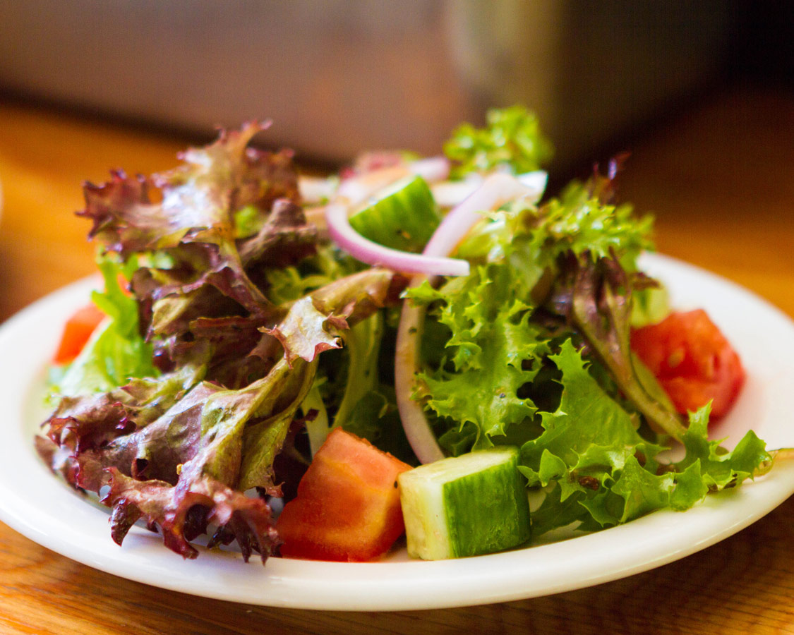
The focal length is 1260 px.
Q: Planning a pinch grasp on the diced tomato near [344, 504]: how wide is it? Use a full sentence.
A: The span of the diced tomato near [344, 504] from edge to edge is 2.7 cm.
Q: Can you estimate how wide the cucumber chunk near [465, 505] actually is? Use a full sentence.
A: A gripper closing on the cucumber chunk near [465, 505] needs an opening of about 2.6 cm.
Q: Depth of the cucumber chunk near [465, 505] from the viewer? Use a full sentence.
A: In this image, the depth of the cucumber chunk near [465, 505] is roughly 25.7 cm.
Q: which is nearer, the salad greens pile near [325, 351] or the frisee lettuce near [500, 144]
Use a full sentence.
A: Of the frisee lettuce near [500, 144] and the salad greens pile near [325, 351], the one nearer the lens is the salad greens pile.
